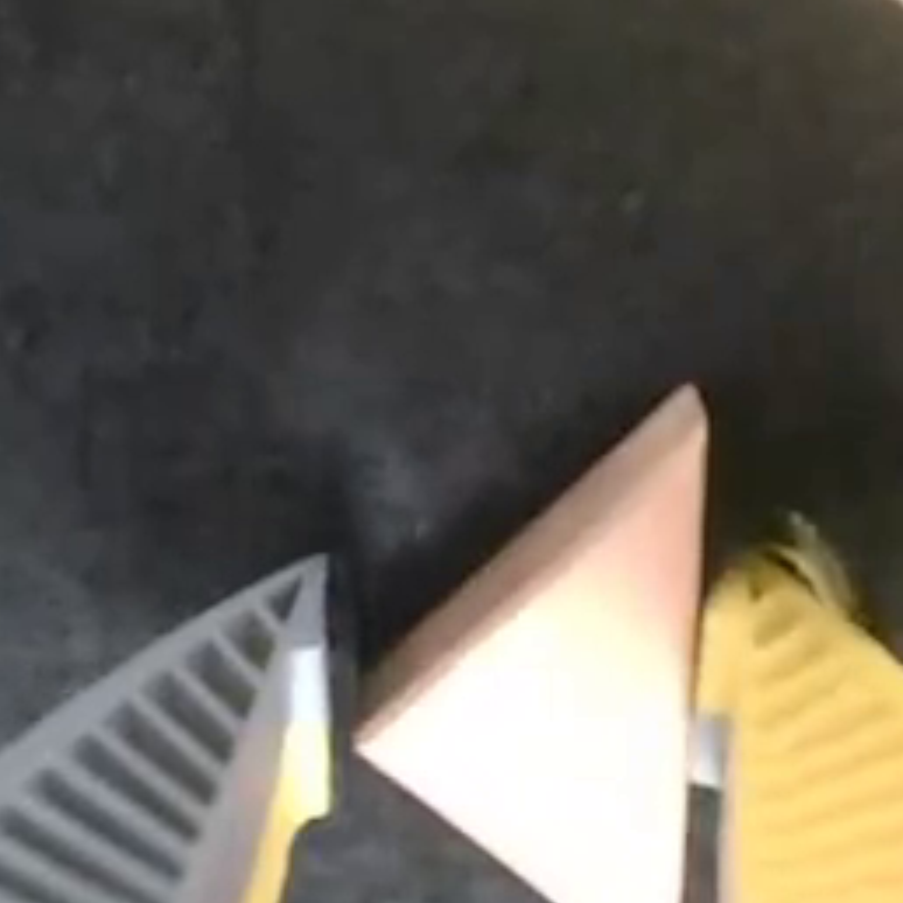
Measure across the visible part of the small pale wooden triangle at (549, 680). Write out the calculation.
Physical size ~ 2.3 cm
Opposite edges: (379, 671), (690, 688)
Size in the image = sqrt((690 - 379)**2 + (688 - 671)**2) = 311 px
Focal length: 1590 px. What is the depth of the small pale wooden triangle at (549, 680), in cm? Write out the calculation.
Distance from the camera = focal length * physical size / size in the image = 1590 * 2.3 / 311 = 11.8 cm
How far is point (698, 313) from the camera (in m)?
0.11
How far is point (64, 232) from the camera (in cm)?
10.5
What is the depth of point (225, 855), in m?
0.09
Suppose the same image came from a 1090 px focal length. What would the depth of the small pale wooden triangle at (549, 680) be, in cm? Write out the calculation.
Distance from the camera = focal length * physical size / size in the image = 1090 * 2.3 / 311 = 8.1 cm
